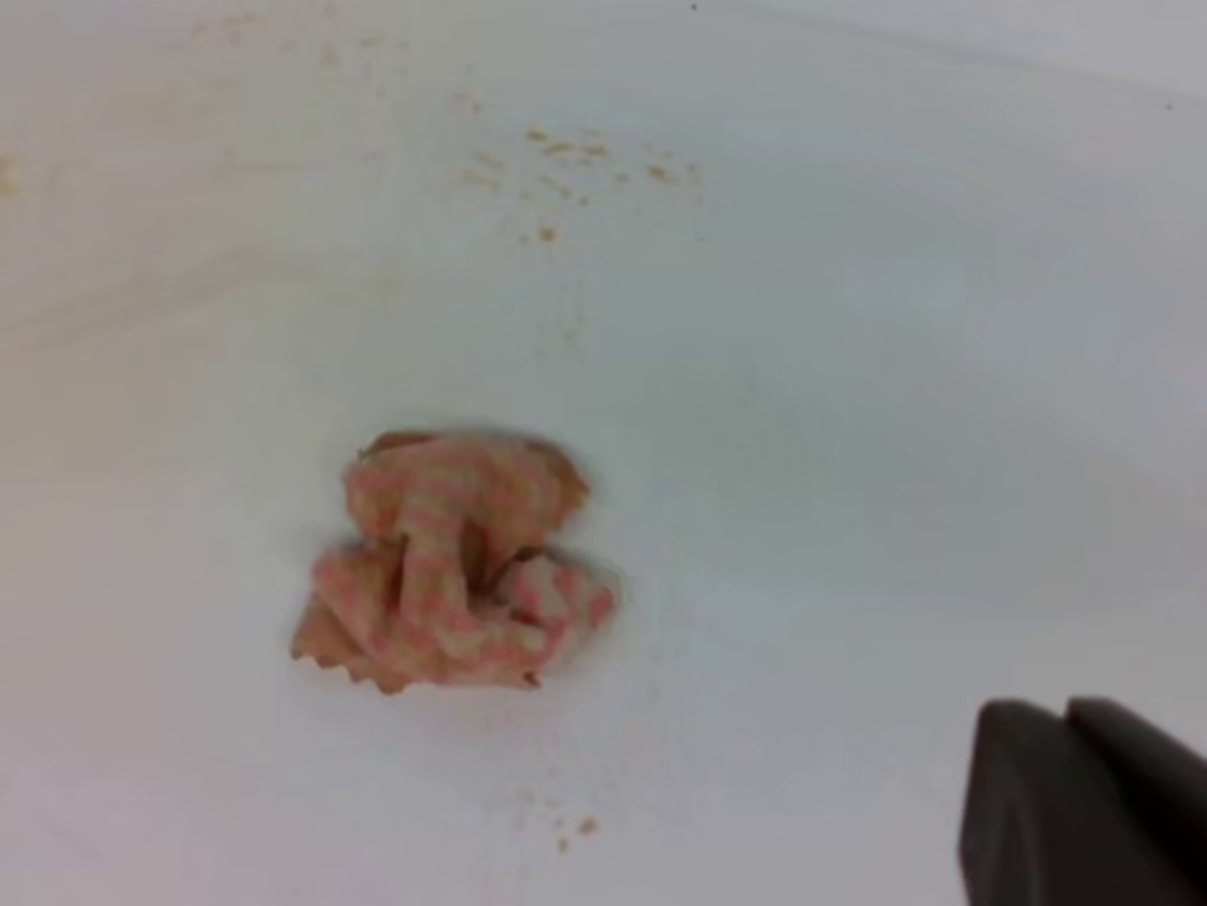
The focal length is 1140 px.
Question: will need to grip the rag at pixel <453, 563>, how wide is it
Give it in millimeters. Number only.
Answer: 85

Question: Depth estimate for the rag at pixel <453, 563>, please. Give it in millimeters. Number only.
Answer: 350

